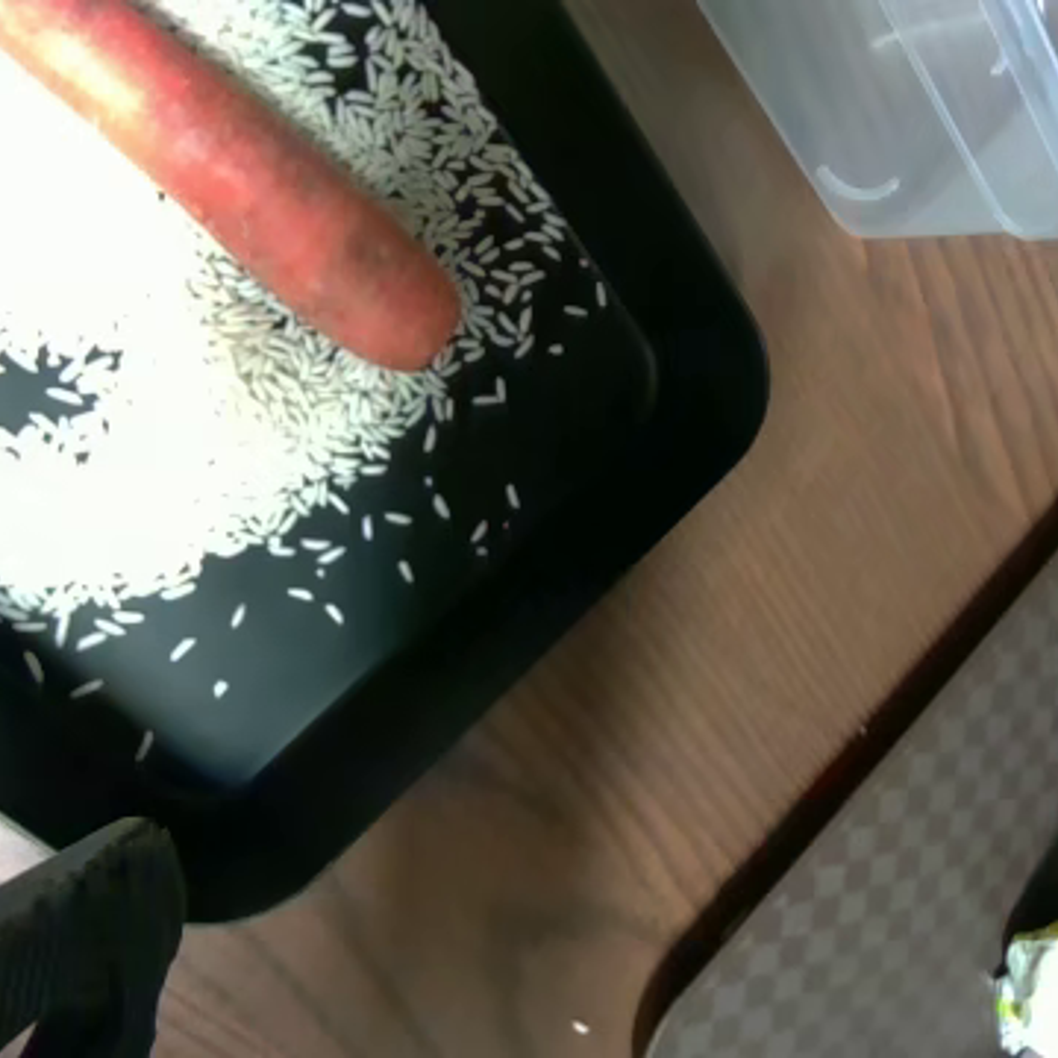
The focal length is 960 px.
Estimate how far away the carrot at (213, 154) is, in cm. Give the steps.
Physical span ≈ 2.5 cm
Edge pixels: (175, 198), (259, 104)
Apparent span = √((259 - 175)² + (198 - 104)²) = 126 px
Depth = focal length × physical span / apparent span = 960 × 2.5 / 126 = 19.0 cm
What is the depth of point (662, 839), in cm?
30.0
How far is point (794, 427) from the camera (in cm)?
29.4
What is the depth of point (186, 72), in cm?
18.1
